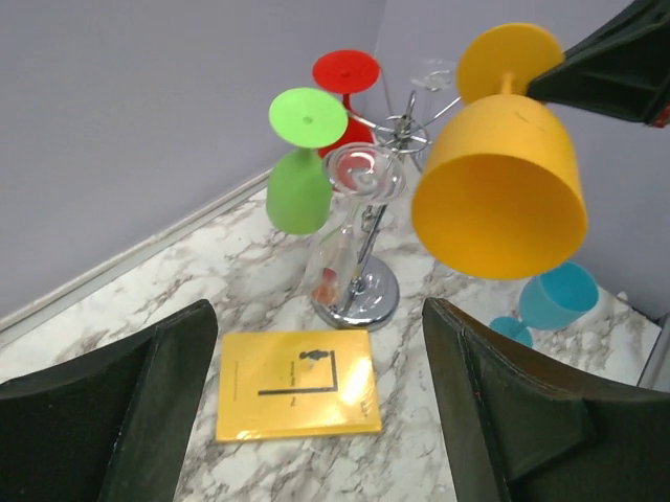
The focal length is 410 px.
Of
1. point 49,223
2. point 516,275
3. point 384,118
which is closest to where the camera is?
point 516,275

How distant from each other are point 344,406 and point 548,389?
524mm

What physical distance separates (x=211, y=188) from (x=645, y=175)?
2.383 feet

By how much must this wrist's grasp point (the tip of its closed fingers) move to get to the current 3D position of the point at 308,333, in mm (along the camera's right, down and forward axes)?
(-38, 96, 465)

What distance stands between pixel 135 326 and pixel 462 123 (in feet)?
1.833

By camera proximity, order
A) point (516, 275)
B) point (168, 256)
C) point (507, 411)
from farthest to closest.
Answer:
point (168, 256) > point (516, 275) > point (507, 411)

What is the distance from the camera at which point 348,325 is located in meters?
0.632

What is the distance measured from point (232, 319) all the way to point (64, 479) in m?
0.573

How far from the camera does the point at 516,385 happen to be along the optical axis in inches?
2.93

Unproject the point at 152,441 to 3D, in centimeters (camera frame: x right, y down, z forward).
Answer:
(-4.5, 4.5, 9.8)

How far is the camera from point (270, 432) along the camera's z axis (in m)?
0.527

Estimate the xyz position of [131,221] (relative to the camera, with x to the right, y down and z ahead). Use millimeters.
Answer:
(-330, -56, 649)

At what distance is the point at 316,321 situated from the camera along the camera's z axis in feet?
2.105

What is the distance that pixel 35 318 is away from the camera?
1.929 ft

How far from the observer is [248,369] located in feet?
1.869

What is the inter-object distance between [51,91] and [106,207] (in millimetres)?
186

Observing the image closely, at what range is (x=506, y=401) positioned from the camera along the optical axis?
0.261 ft

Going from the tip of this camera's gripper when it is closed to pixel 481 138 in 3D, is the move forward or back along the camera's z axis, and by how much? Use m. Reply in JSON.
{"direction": "forward", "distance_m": 0.040}

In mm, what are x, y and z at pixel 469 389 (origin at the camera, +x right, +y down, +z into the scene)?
(32, 33, 100)

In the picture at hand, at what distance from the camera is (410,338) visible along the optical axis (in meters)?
0.647

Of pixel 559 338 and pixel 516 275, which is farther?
pixel 559 338

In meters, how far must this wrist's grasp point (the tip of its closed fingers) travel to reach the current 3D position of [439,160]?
0.097

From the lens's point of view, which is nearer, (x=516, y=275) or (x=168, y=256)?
(x=516, y=275)

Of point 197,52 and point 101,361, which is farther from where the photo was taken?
point 197,52

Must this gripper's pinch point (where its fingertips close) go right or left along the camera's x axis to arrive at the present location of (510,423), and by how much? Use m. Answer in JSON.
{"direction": "right", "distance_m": 0.040}

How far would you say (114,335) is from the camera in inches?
23.18

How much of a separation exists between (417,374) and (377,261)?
0.642ft
